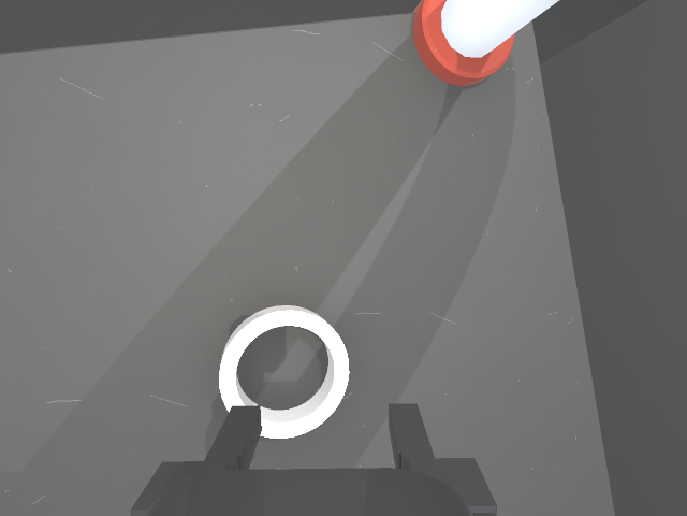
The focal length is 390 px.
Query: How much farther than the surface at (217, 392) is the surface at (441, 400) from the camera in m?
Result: 0.050 meters
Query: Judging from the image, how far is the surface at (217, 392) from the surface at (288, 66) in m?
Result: 0.269 meters
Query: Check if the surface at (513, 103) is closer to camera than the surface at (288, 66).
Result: no
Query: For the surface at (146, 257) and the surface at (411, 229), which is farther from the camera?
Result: the surface at (411, 229)
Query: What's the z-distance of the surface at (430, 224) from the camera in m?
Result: 0.351 meters
